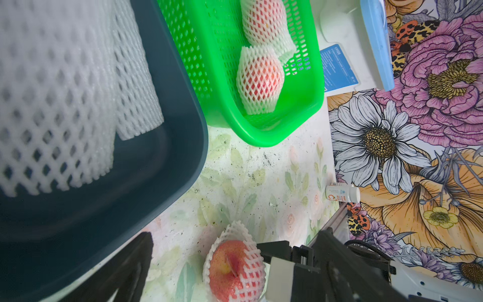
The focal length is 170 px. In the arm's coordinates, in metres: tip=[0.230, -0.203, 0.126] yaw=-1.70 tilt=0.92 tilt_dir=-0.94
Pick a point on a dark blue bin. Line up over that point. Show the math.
Dark blue bin: pixel (61, 230)
Where the gripper would land: (159, 206)
Gap right in the picture: about -0.074 m
Gap up in the picture: about -0.006 m
Picture right, in the arm's axes = (cos(yaw), sin(yaw)) = (cos(-1.70), sin(-1.70)) = (-0.129, -0.992)
Picture up, in the arm's axes = (-sin(yaw), cos(yaw)) = (0.992, -0.129)
Move = gap right * picture right + gap up * picture up = -0.074 * (-0.129, -0.992) + (-0.006) * (0.992, -0.129) = (0.004, 0.074) m
Target = tip + move = (0.230, -0.203) + (0.004, 0.074) = (0.234, -0.129) m
Distance to move = sqrt(0.004^2 + 0.074^2) = 0.074 m
Lined up before the move (within 0.02 m)? 0.074 >= 0.02, so no
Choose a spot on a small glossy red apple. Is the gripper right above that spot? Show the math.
Small glossy red apple: pixel (229, 261)
Where the gripper would land: (159, 206)
Gap right in the picture: about 0.058 m
Gap up in the picture: about -0.055 m
Picture right, in the arm's axes = (cos(yaw), sin(yaw)) = (cos(-1.70), sin(-1.70)) = (-0.129, -0.992)
Picture up, in the arm's axes = (-sin(yaw), cos(yaw)) = (0.992, -0.129)
Move = gap right * picture right + gap up * picture up = 0.058 * (-0.129, -0.992) + (-0.055) * (0.992, -0.129) = (-0.062, -0.050) m
Target = tip + move = (0.230, -0.203) + (-0.062, -0.050) = (0.168, -0.253) m
Distance to move = sqrt((-0.062)^2 + (-0.050)^2) = 0.080 m
Lined up (within 0.02 m)? 0.080 >= 0.02, so no
